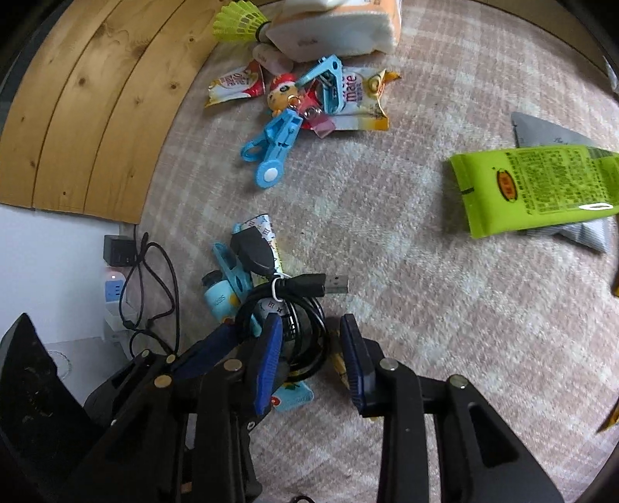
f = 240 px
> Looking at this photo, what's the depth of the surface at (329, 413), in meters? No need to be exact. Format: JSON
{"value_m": 0.14}
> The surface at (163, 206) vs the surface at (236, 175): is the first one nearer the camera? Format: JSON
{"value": false}
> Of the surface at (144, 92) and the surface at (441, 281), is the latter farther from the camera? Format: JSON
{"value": false}
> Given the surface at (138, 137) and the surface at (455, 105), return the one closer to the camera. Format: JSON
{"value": "surface at (455, 105)"}
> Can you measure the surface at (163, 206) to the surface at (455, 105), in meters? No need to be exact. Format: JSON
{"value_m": 0.29}
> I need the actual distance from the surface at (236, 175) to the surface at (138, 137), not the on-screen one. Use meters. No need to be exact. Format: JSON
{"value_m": 0.19}
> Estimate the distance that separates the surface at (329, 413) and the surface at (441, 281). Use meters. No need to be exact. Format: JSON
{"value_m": 0.11}
